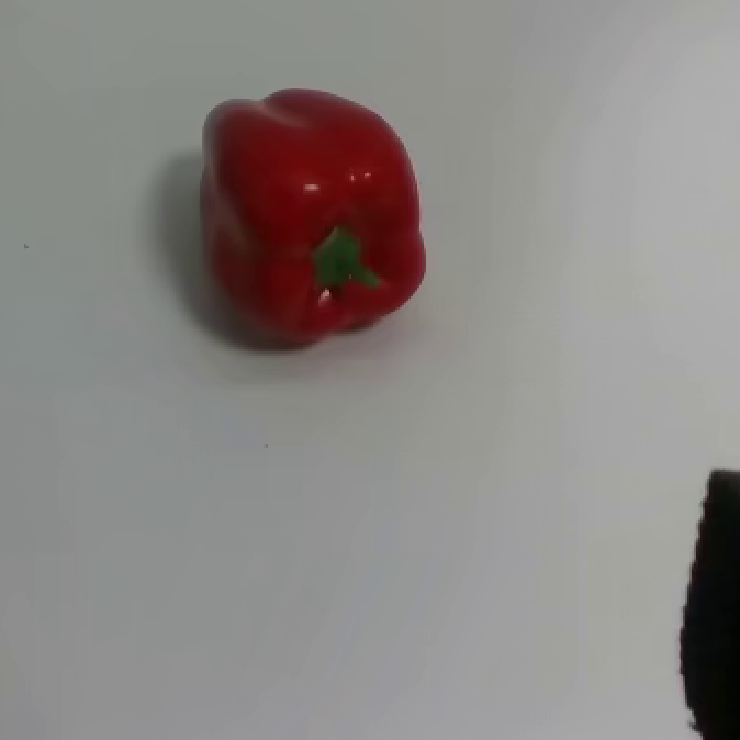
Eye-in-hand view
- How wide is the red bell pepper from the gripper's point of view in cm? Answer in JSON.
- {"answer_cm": 7.3}
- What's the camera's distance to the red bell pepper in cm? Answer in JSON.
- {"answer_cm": 43.6}
